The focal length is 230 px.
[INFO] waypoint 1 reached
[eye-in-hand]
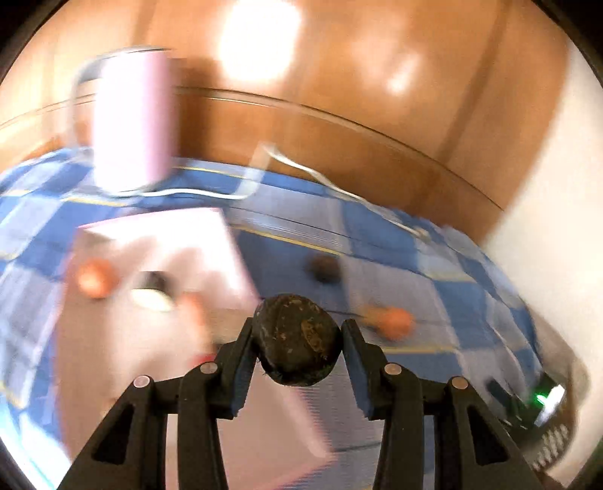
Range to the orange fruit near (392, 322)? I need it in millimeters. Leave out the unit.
239

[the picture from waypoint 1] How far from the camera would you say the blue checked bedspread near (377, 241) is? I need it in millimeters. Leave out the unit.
410

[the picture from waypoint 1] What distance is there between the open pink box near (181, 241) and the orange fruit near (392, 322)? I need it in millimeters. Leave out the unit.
267

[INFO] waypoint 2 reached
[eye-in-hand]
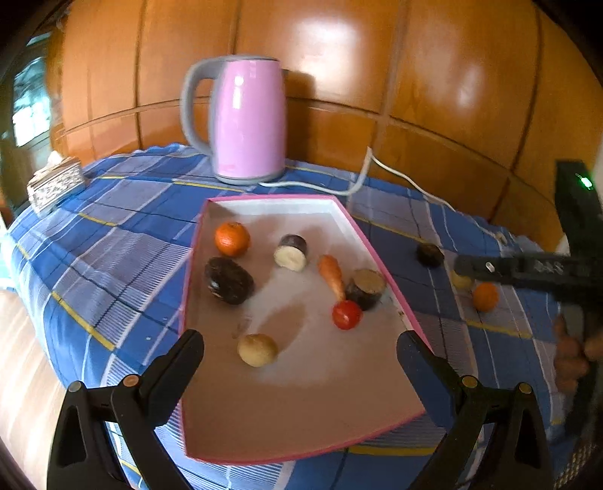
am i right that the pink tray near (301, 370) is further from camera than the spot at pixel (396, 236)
no

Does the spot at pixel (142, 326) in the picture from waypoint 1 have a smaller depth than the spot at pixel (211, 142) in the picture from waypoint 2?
yes

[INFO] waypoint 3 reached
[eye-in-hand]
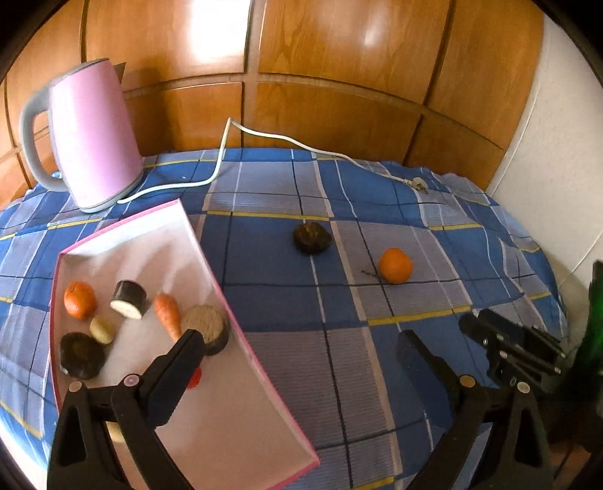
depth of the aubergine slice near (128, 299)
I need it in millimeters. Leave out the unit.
159

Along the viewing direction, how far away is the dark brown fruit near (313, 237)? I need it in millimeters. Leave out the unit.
257

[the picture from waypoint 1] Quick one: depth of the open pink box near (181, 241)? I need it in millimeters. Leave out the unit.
259

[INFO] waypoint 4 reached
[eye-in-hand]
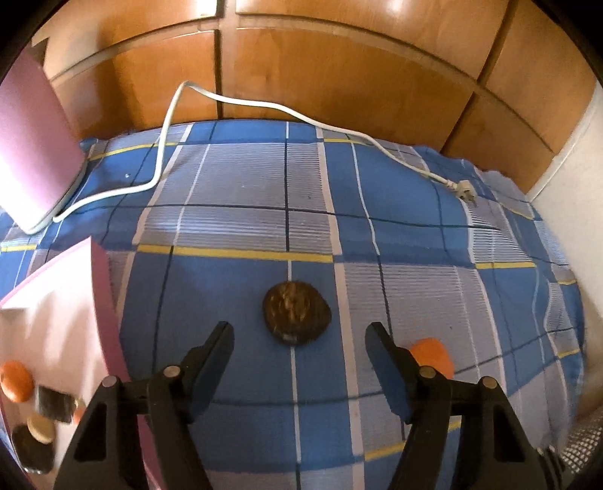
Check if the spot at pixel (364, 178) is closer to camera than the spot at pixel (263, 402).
no

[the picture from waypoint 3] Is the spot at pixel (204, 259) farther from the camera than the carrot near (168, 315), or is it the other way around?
spot at pixel (204, 259)

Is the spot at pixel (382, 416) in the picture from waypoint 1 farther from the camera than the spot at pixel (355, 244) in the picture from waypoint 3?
no

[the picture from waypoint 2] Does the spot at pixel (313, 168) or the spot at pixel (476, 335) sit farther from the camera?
spot at pixel (313, 168)

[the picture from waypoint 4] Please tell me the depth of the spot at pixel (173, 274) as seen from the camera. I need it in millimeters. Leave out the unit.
157

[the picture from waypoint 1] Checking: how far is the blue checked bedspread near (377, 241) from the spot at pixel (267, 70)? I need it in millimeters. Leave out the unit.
403

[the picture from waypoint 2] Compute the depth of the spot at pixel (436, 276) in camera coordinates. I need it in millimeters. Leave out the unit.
286

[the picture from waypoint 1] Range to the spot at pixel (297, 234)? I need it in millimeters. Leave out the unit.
349

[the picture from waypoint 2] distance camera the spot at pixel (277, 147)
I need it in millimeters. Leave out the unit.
388

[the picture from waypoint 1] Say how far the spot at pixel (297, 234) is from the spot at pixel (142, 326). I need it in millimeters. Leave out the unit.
249

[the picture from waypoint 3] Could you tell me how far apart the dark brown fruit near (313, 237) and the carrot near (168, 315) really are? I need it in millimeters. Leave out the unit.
168

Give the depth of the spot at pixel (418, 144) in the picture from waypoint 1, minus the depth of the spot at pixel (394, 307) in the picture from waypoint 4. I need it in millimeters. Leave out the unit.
267

